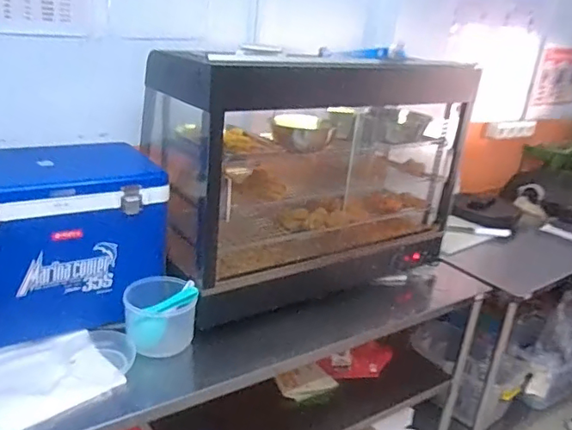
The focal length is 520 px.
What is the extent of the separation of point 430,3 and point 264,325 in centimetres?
175.3

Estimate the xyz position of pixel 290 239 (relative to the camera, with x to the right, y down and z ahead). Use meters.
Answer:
(0.013, 0.076, 1.644)

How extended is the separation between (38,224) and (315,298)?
0.867 m

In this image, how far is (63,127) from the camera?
1849 mm

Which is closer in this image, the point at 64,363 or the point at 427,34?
the point at 64,363

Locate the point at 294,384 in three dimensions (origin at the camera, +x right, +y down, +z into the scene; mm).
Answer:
(30, 610, 1884)

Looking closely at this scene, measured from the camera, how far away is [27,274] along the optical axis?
123.4cm

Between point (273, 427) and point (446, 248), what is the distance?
1138 millimetres

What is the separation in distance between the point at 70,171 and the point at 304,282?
765 mm

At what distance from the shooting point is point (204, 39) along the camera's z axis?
6.181 feet

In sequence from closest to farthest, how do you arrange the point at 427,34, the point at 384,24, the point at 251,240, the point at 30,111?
the point at 251,240, the point at 30,111, the point at 384,24, the point at 427,34

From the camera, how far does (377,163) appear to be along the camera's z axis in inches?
87.55

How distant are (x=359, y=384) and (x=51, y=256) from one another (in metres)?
1.289

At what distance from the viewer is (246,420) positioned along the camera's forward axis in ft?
5.307

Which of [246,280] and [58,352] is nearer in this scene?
[58,352]

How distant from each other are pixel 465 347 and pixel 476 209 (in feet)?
2.602

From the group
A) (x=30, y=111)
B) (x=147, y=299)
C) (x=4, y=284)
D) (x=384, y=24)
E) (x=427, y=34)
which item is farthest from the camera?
(x=427, y=34)

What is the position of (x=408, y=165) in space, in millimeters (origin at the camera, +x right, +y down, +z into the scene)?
(473, -190, 2037)

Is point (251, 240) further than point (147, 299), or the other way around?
point (251, 240)

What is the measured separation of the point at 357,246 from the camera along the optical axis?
1.742 m

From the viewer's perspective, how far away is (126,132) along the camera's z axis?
1914mm

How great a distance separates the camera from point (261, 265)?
5.221 ft

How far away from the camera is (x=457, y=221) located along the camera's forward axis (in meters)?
2.384
